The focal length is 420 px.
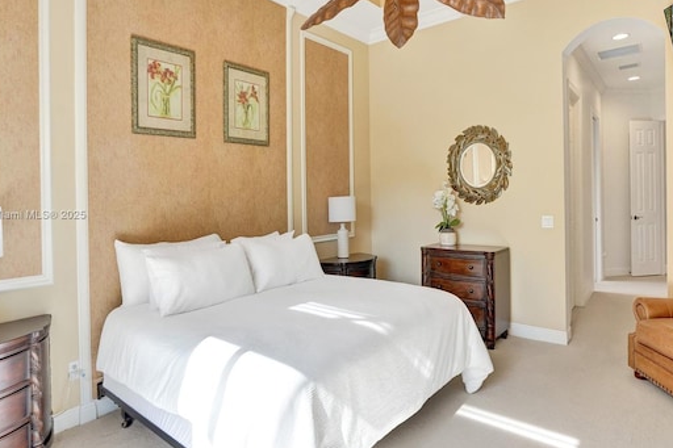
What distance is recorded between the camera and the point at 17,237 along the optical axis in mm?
2381

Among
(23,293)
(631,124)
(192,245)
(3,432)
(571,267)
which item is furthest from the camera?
(631,124)

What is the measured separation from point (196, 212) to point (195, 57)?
121 centimetres

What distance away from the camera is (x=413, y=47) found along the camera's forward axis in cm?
458

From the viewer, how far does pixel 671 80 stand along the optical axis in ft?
10.5

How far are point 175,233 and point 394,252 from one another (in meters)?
2.60

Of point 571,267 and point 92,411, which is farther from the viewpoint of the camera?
point 571,267

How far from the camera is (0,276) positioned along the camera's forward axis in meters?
2.31

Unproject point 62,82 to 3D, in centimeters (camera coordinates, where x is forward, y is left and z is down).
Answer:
(253, 167, -87)

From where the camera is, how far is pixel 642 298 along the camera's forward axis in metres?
3.11

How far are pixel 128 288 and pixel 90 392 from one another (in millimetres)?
693

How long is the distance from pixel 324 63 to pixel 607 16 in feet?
8.48

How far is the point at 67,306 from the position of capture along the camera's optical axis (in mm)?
2571

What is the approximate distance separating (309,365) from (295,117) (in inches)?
114

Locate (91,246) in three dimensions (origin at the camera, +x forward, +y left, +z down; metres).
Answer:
(2.67, 1.56, 0.14)

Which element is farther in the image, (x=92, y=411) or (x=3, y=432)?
(x=92, y=411)

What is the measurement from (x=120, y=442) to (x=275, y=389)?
139cm

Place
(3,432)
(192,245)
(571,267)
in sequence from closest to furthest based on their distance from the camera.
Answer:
1. (3,432)
2. (192,245)
3. (571,267)

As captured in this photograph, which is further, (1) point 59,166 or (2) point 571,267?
(2) point 571,267

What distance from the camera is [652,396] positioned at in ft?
9.12

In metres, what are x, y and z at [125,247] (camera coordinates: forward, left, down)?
(2.69, 1.36, 0.15)

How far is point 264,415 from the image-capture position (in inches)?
62.7

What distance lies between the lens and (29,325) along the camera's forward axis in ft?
7.27
